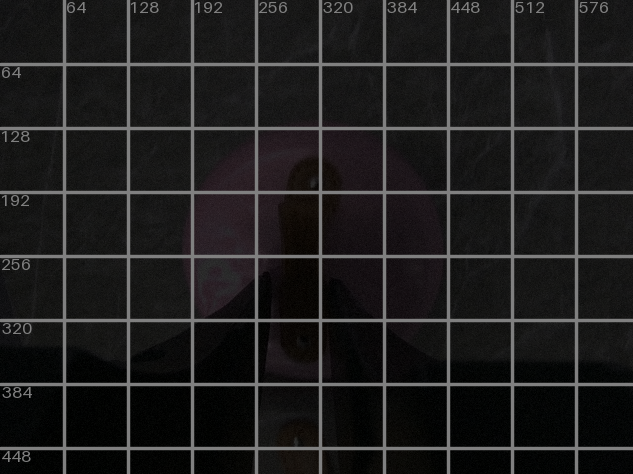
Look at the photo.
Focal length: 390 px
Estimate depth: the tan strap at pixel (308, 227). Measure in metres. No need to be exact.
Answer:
0.14 metres
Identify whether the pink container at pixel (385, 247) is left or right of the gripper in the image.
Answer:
right
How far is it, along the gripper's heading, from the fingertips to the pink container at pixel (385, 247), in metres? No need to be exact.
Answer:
0.01 metres
